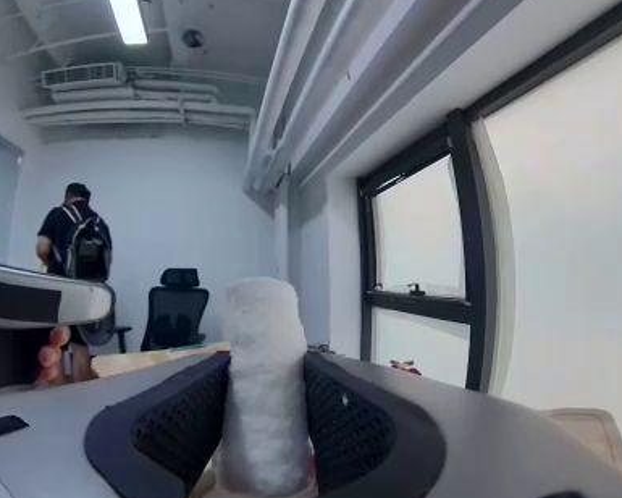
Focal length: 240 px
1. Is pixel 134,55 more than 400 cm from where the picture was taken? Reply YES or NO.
NO
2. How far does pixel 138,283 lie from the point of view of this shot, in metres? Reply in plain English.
The z-distance from the camera to pixel 138,283 is 2.241 m.
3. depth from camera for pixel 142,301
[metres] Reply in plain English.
The distance from the camera to pixel 142,301 is 2.242 m.
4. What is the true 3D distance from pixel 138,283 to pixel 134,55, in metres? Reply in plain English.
Measured point to point, pixel 138,283 and pixel 134,55 are 2.683 m apart.
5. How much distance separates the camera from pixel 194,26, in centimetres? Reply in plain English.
Pixel 194,26 appears at a camera distance of 162.6 cm.
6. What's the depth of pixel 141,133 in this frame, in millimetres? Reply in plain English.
In this image, the depth of pixel 141,133 is roughly 2369 mm.
